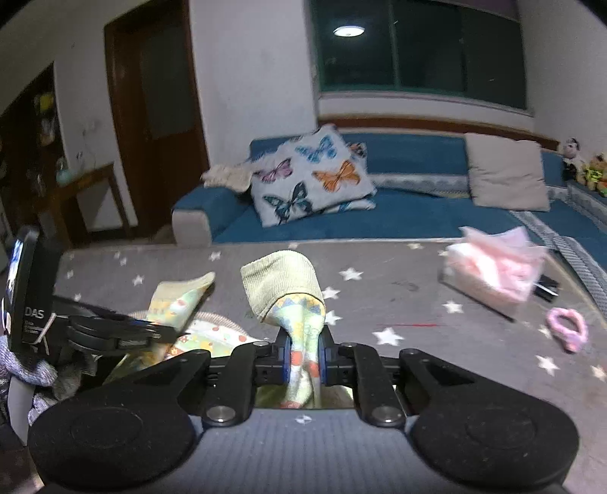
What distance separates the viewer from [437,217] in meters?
1.314

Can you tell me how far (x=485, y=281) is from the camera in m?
0.290

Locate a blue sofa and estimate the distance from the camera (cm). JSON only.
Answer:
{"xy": [379, 213], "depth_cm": 139.3}

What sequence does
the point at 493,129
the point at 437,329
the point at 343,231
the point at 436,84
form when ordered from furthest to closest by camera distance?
the point at 436,84 → the point at 493,129 → the point at 343,231 → the point at 437,329

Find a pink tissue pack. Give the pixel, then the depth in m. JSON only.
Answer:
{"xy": [493, 270], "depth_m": 0.287}

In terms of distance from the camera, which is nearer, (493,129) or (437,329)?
(437,329)

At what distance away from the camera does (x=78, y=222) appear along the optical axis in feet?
7.389

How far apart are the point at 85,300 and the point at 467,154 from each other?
1924 millimetres

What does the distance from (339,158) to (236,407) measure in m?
1.502

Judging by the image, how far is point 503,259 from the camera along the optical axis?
0.931 feet

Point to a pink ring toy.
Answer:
[567,329]

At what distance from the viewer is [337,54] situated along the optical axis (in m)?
1.926

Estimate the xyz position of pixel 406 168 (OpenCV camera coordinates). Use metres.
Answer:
(0.634, -0.581, 1.582)

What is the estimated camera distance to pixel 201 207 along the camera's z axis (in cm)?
118.0

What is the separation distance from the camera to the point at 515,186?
4.354 ft

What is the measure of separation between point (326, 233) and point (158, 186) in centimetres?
184.8

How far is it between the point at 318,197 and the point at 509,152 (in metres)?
1.259

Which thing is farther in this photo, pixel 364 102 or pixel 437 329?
pixel 364 102

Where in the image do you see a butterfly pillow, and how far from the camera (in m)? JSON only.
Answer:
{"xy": [307, 179], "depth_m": 1.391}

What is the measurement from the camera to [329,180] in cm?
138.8

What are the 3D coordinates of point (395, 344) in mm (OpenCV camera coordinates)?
(97, 85, 278)
